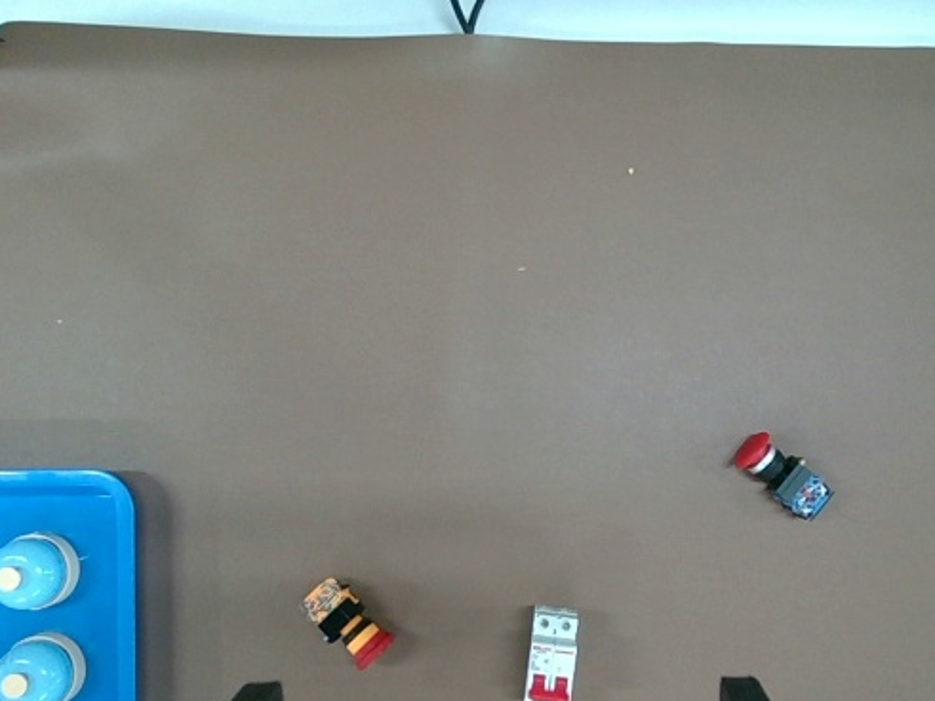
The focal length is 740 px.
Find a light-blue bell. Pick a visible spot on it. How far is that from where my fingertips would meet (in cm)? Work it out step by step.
Where the fingertips would meet: at (502, 692), depth ~ 16.4 cm
Light-blue bell: at (37, 568), depth ~ 59.6 cm
Ahead = object depth - fingertip depth = 59.6 - 16.4 = 43.2 cm
Right of the fingertips ~ -40.9 cm
Down from the fingertips ~ 5.8 cm
Straight-line distance = sqrt(ahead**2 + right**2 + down**2) = sqrt(43.2**2 + (-40.9)**2 + 5.8**2) = 59.8 cm
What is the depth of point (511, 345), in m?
0.634
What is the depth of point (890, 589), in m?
0.633
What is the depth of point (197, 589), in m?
0.632
